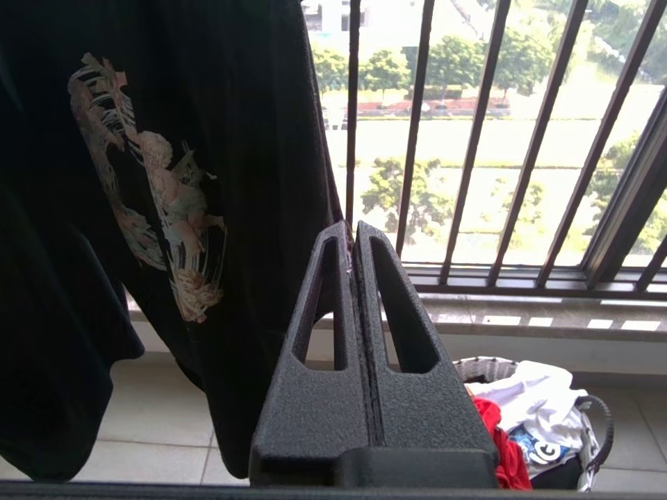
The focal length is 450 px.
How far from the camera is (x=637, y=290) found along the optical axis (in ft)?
3.860

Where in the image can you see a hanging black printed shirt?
(73, 208)

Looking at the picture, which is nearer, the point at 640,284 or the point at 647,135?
the point at 647,135

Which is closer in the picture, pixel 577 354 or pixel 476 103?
pixel 476 103

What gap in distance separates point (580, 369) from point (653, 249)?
0.367 m

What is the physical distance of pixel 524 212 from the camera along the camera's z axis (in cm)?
108.9

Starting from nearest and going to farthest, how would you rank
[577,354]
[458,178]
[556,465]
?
[556,465]
[458,178]
[577,354]

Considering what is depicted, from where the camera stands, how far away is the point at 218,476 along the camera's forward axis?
1.129m

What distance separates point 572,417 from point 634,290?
473 mm

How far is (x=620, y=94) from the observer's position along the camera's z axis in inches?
34.61

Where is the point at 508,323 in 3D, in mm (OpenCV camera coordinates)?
(440, 187, 1164)

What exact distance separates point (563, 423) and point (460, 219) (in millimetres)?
468

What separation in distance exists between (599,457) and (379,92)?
0.787m

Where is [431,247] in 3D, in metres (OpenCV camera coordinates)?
(0.249, -0.007, 1.174)

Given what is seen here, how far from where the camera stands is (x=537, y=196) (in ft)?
3.471

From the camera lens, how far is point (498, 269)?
1160mm

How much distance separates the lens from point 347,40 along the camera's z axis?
0.825 metres

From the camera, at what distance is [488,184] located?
3.398 feet
